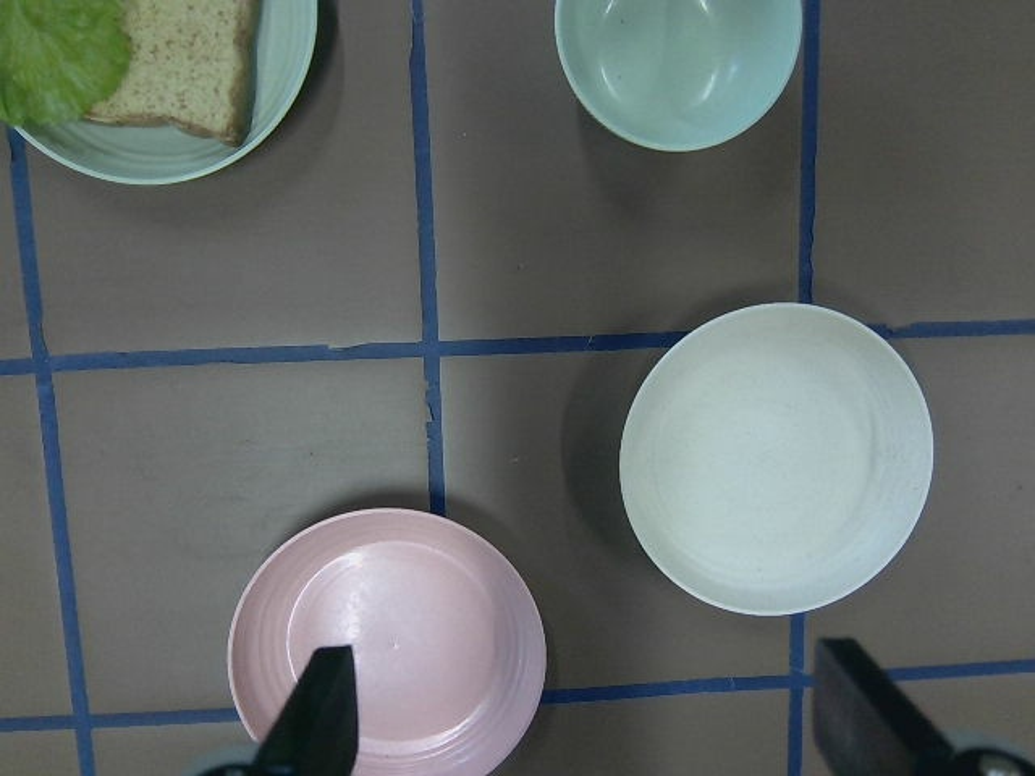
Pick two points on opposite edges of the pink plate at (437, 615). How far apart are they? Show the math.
Physical span ≈ 20.6 cm
Opposite edges: (230, 642), (544, 642)
Span in pixels = 544 - 230 = 314 px
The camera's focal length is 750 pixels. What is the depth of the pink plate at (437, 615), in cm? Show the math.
Depth = focal length * physical span / span in pixels = 750 * 20.6 / 314 = 49.2 cm
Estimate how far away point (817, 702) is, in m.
0.15
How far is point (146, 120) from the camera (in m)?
0.44
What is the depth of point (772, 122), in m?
0.47
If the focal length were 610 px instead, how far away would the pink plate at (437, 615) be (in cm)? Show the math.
Depth = focal length * physical span / span in pixels = 610 * 20.6 / 314 = 40.0 cm
